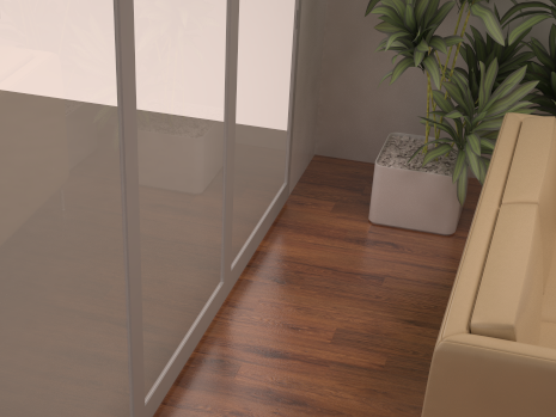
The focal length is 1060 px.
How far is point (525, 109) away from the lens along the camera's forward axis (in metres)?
4.92

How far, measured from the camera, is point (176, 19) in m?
3.46

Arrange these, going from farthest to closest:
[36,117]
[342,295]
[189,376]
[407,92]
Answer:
1. [407,92]
2. [342,295]
3. [189,376]
4. [36,117]

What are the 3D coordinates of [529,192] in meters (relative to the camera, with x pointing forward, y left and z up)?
(3.75, -0.85, 0.04)

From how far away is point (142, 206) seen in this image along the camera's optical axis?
11.2 feet

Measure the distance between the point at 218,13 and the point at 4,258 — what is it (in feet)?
5.37

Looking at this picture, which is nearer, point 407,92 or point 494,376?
point 494,376

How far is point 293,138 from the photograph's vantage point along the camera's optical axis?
542cm

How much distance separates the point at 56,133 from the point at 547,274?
2.02m

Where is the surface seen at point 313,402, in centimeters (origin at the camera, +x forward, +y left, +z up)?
(399, -14, -73)

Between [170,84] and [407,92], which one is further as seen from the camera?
[407,92]

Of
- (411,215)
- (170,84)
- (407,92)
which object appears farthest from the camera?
(407,92)

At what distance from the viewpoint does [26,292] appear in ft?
8.70

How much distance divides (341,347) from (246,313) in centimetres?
45

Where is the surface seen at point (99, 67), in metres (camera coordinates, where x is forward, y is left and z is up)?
(2.92, 0.48, 0.37)

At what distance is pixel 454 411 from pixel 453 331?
0.24 metres

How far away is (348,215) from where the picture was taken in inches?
212

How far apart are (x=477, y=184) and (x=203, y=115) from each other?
2.29 metres

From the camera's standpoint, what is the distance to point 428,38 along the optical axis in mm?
4930

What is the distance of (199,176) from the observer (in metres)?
3.95

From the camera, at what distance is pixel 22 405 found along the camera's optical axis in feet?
8.90

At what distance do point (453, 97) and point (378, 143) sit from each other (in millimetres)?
959

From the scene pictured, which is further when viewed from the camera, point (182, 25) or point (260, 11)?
point (260, 11)
